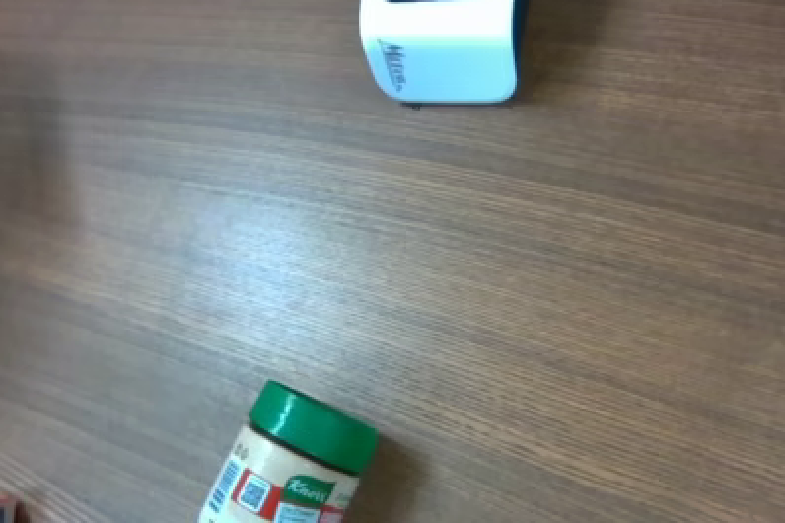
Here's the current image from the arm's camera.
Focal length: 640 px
how wide would u say the green lid is
roughly 0.9 in
how far away is the green lid from the camera in this shot
roughly 11.9 in
How long is the green lid, measured along its longest visible side?
roughly 2.5 in
